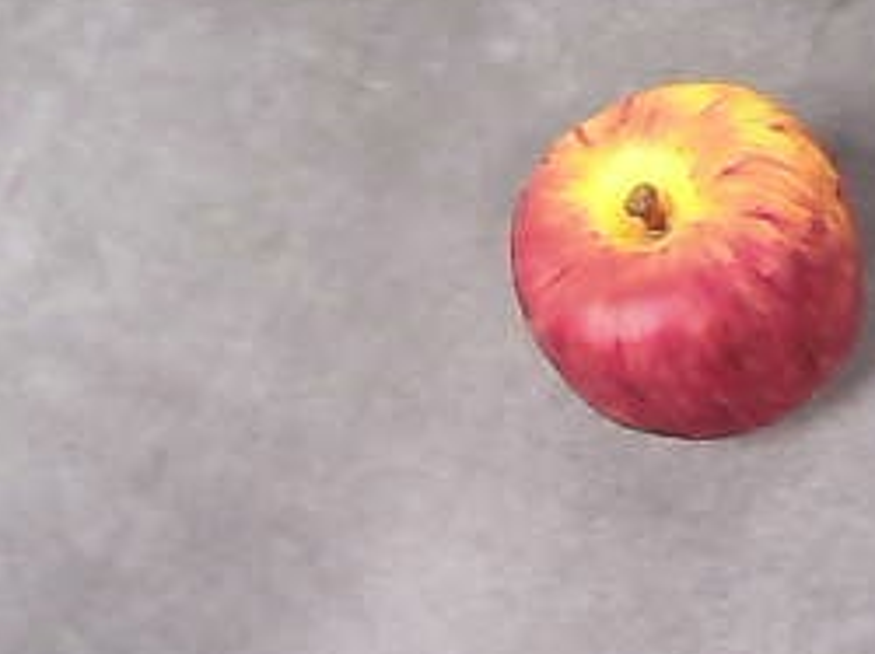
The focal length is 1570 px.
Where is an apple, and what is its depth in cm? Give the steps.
Location: (687, 257)
Edges: (630, 95), (741, 427)
Apparent span = √((741 - 630)² + (427 - 95)²) = 350 px
True span ≈ 7.3 cm
Distance = focal length · true span / apparent span = 1570 · 7.3 / 350 = 32.7 cm
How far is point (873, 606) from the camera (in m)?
0.340
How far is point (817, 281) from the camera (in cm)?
31.3
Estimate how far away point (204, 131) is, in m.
0.452
